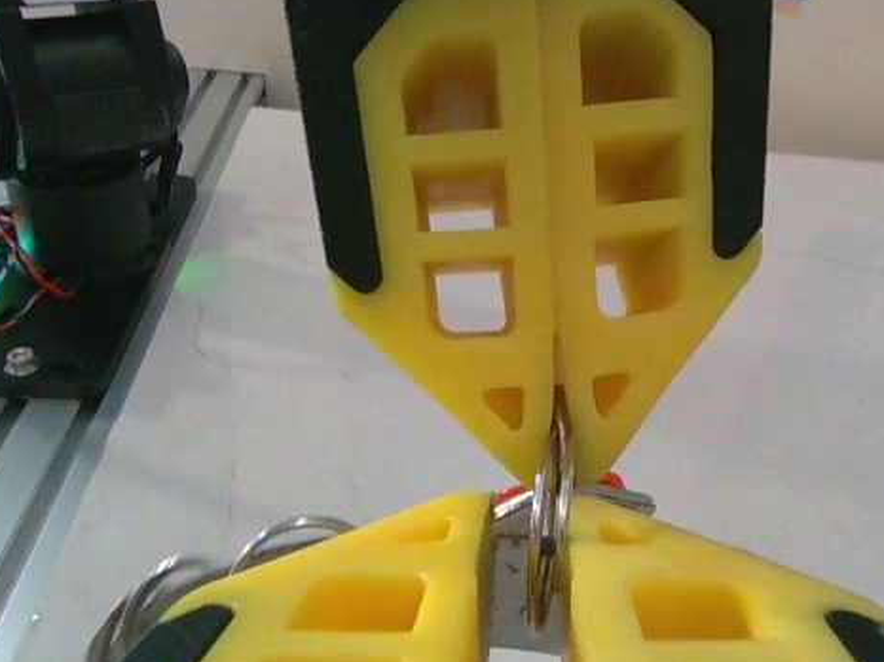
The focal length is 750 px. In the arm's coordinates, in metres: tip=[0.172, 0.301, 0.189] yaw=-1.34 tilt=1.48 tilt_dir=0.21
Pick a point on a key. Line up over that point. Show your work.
Key: at (516, 588)
Where the gripper would land: (526, 528)
Offset right in the image ≈ 0.000 m
Offset up in the image ≈ -0.002 m
Image right, in the arm's axes = (cos(yaw), sin(yaw)) = (cos(-1.34), sin(-1.34)) = (0.229, -0.973)
Image up, in the arm's axes = (-sin(yaw), cos(yaw)) = (0.973, 0.229)
Move = offset right · image right + offset up · image up = 0.000 · (0.229, -0.973) + (-0.002) · (0.973, 0.229) = (-0.002, 0.000) m
Goal = tip + move = (0.172, 0.301) + (-0.002, 0.000) = (0.170, 0.301) m
Distance to move = √((-0.002)² + 0.000²) = 0.002 m
Lined up already (within 0.02 m)? 0.002 < 0.02, so yes
